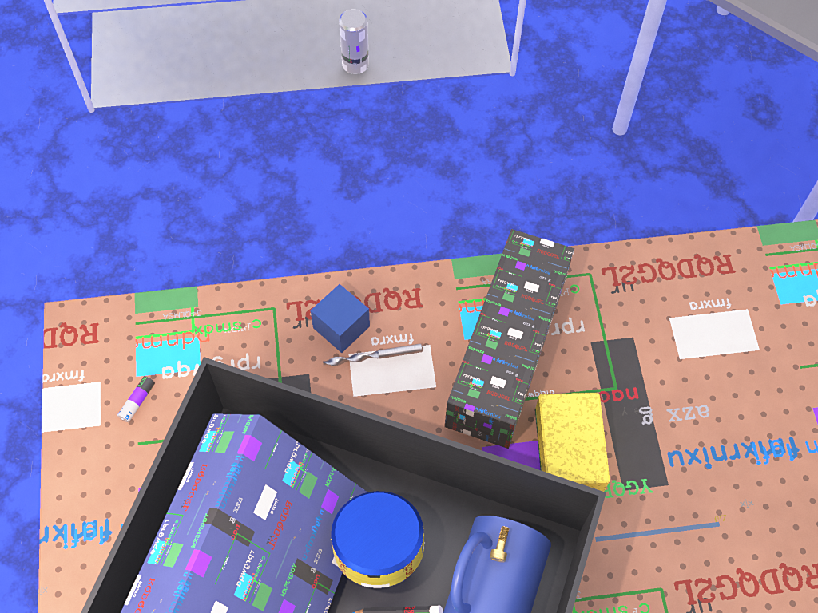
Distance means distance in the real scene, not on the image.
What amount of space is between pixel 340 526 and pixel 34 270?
3.894ft

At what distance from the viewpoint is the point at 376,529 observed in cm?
103.0

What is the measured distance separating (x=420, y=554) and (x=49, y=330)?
19.31 inches

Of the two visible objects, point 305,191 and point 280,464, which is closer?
point 280,464

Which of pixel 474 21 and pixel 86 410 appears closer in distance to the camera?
pixel 86 410

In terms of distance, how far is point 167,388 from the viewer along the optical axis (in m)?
1.199

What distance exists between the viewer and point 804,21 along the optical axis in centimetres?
169.8

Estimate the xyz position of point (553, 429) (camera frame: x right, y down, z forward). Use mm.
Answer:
(146, 125, 1139)

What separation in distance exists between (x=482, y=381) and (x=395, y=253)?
0.931 metres

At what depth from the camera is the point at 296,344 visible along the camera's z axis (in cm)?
122.4

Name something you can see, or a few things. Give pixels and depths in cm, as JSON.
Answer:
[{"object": "box", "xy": [508, 338], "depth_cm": 115.1}, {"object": "block", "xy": [340, 318], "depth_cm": 119.0}]

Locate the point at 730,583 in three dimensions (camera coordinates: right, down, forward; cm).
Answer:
(31.6, 27.3, 111.1)

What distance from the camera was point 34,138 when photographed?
2.146 metres

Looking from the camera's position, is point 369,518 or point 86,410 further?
point 86,410

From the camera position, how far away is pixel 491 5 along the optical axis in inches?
90.30

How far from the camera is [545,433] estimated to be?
44.77 inches

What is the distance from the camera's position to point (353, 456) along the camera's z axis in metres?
1.164

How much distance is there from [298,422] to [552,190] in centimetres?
108.6
